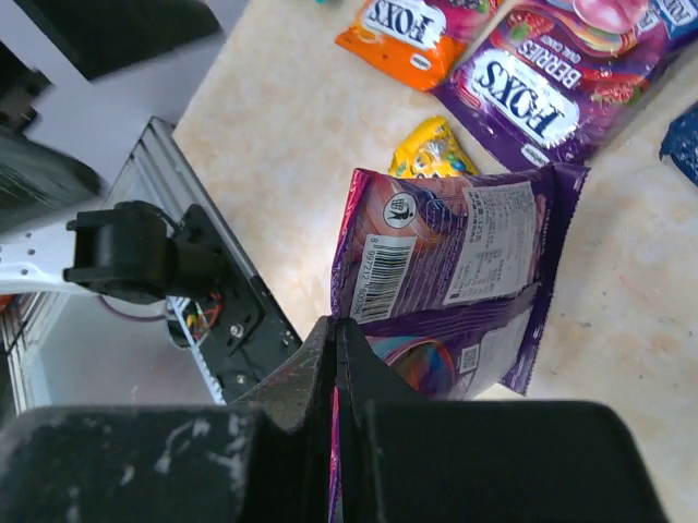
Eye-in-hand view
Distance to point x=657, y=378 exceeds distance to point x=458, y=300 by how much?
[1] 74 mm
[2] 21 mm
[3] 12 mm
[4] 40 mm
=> [1]
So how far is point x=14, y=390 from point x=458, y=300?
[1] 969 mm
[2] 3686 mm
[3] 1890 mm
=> [1]
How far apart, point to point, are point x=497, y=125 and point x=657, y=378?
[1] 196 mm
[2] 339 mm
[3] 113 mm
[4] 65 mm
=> [1]
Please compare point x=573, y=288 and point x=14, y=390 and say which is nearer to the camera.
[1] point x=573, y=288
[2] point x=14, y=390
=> [1]
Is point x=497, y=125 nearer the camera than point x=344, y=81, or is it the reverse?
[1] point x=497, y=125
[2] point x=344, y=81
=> [1]
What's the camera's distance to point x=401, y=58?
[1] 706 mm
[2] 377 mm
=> [2]
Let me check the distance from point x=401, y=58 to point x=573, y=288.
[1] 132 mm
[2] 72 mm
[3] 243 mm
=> [3]
